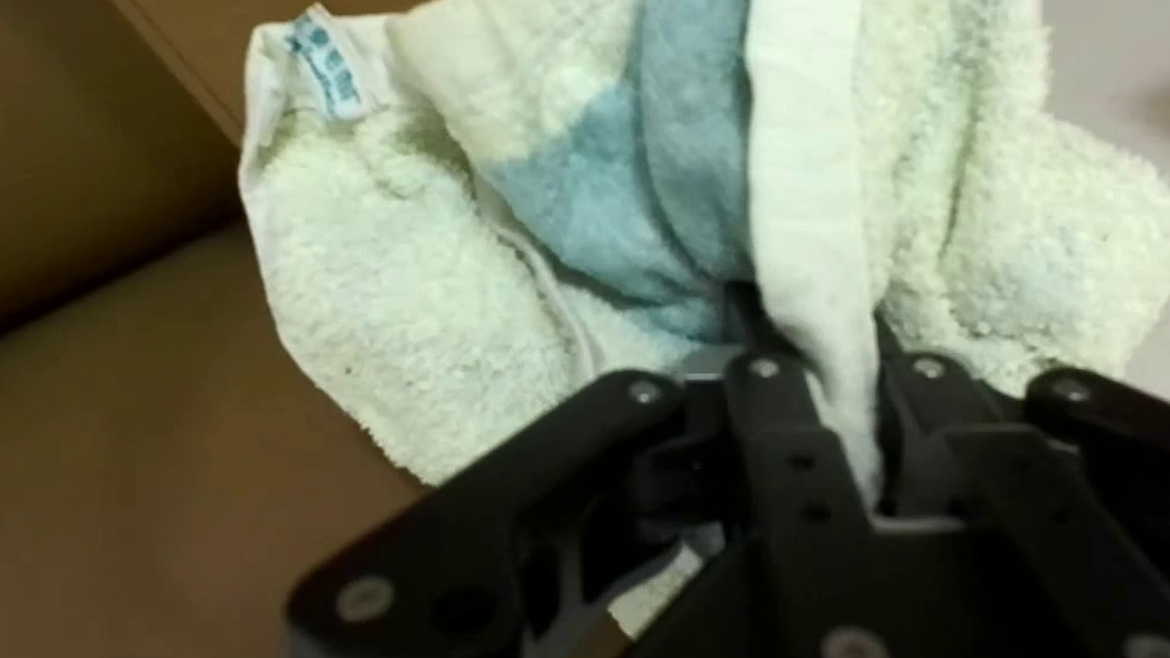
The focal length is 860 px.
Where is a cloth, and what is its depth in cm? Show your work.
Pixel: (714, 96)
Endpoints: (306, 373), (1045, 44)
Apparent size = sqrt((1045 - 306)^2 + (373 - 44)^2) = 809 px
Real size ≈ 14.8 cm
Distance from the camera = focal length * real size / apparent size = 860 * 14.8 / 809 = 15.7 cm
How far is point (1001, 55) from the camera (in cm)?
14.3
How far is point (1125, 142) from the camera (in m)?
0.572
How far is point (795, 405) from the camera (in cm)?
11.9
